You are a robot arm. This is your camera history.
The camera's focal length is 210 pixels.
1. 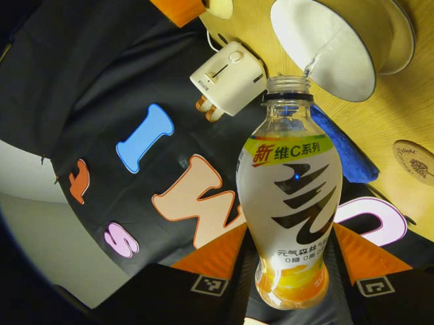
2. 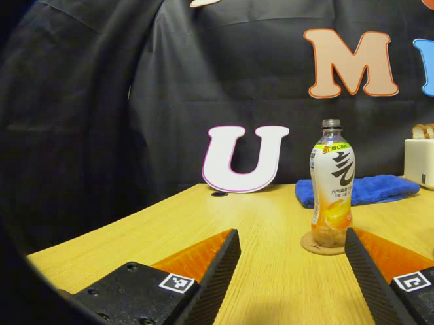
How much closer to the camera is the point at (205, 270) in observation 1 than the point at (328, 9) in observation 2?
45.1 cm
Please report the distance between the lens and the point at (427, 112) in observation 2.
47.0 cm
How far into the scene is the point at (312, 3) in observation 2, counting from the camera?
55.6 cm
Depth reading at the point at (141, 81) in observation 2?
72.1 cm
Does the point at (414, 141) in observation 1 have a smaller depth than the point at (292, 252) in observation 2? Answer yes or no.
yes
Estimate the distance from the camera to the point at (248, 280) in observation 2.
21.1 cm
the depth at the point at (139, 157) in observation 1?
85.5 cm
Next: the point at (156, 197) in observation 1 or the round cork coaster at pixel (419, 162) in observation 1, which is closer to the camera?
the round cork coaster at pixel (419, 162) in observation 1
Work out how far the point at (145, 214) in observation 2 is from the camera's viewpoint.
46.3 cm
